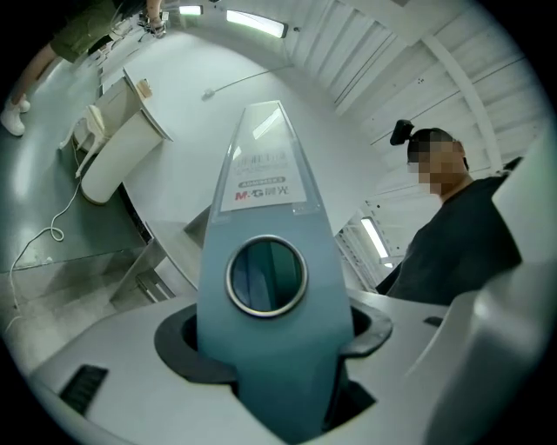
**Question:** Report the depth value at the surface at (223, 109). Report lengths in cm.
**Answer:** 98.5

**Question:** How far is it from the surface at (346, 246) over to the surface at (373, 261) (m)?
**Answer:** 0.917

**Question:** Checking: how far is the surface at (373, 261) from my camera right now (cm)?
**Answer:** 314.2

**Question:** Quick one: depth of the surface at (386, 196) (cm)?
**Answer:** 172.0

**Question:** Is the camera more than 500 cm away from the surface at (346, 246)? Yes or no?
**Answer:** no

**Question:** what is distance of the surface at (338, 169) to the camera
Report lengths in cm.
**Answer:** 122.9

